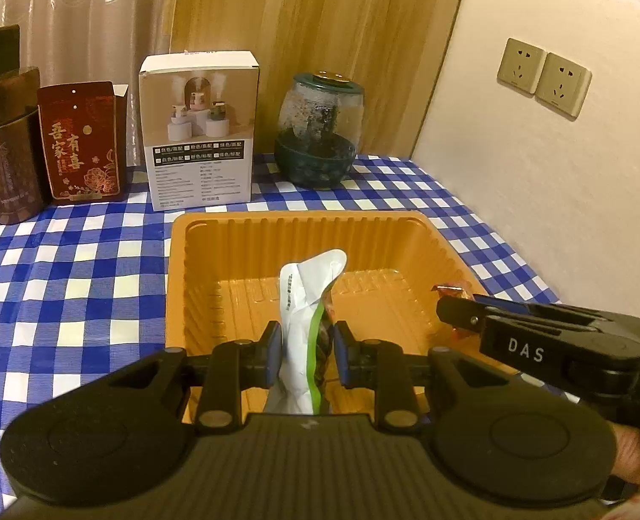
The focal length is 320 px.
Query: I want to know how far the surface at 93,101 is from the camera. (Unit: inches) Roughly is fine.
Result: Looking through the camera, the surface at 93,101 is about 10 in away.
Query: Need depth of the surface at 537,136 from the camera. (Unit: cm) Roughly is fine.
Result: The surface at 537,136 sits 39 cm from the camera.
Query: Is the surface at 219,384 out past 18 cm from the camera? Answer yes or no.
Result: No.
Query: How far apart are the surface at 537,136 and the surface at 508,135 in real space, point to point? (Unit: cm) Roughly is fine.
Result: The surface at 537,136 and the surface at 508,135 sit about 6 cm from each other.
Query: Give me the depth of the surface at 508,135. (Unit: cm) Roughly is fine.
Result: Along the camera's viewing axis, the surface at 508,135 is 44 cm out.
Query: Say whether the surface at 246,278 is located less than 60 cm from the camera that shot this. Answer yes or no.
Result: Yes.
